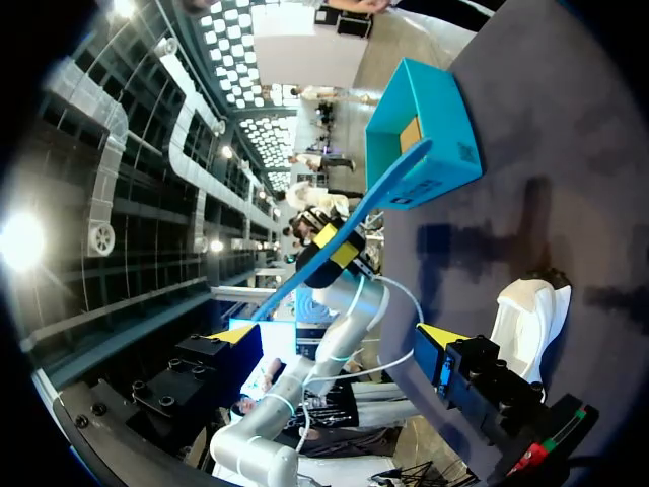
[request] What's the distance to the point at (234, 259) from the camera position (feet)? Round it. Just the number.
[reply] 24
[request] Say the depth of the point at (160, 246). Answer in feet. Round it. Just the number.
[reply] 13
[request] What distance separates the point at (235, 197) from the camera (feet)? Round it. Just the number.
[reply] 22
[request] how about the point at (187, 170), is it farther than 20 ft from the camera
[reply] no
[request] depth from camera for the point at (182, 249)
Answer in feet. Round it. Just the number.
[reply] 16
[request] When you look at this picture and think about how far things are from the camera, which would you say is nearer, the point at (211, 226) or the point at (186, 147)?
[reply] point at (186, 147)
